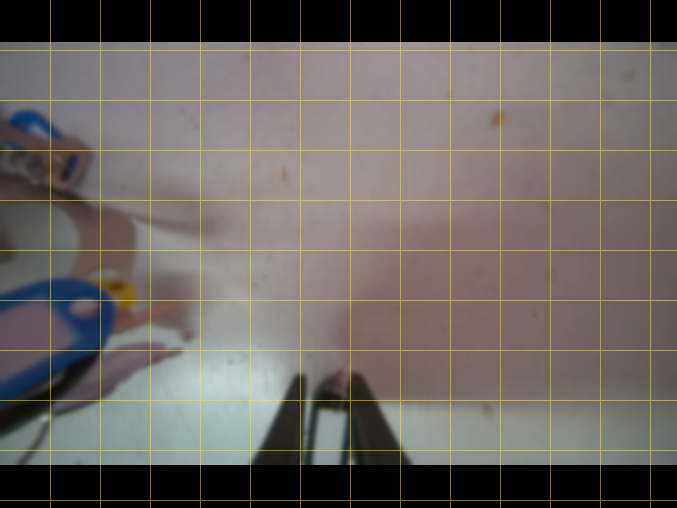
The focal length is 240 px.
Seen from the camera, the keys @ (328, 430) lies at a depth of 12 cm.
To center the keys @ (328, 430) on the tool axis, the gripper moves 0 cm to the right and 4 cm down.
